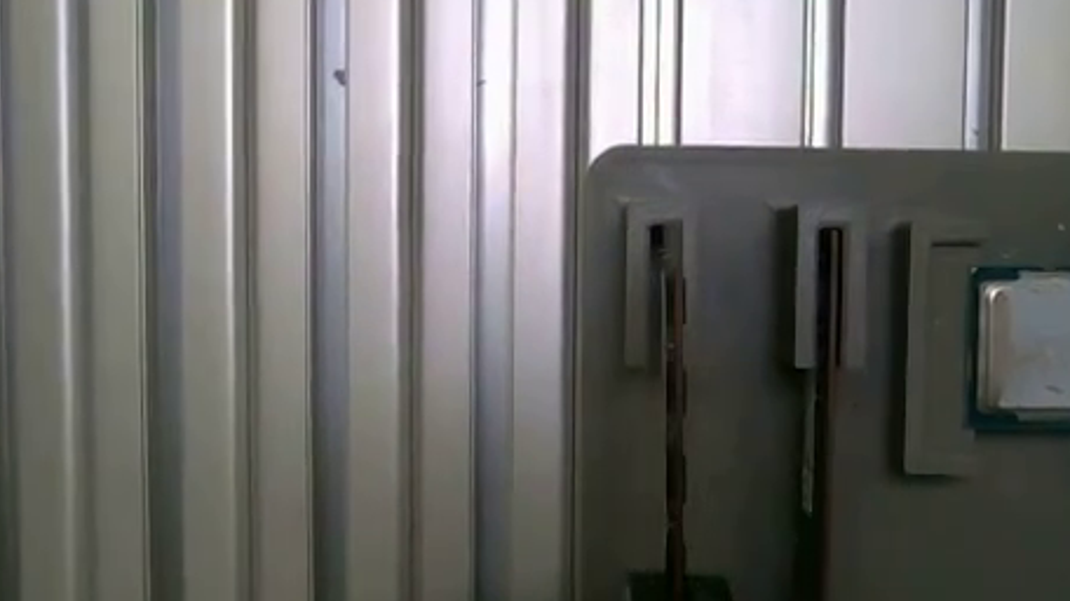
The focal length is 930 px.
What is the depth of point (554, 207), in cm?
22.2
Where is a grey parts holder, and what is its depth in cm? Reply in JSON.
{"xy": [1068, 574], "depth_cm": 22.1}
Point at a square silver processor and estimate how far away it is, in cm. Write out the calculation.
Pixel: (1047, 322)
Endpoints: (1046, 419), (1050, 271)
Span in the image = sqrt((1050 - 1046)^2 + (419 - 271)^2) = 148 px
Actual span ≈ 3.3 cm
Distance from the camera = focal length * actual span / span in the image = 930 * 3.3 / 148 = 20.7 cm
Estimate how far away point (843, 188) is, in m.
0.214
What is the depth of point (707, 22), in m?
0.220
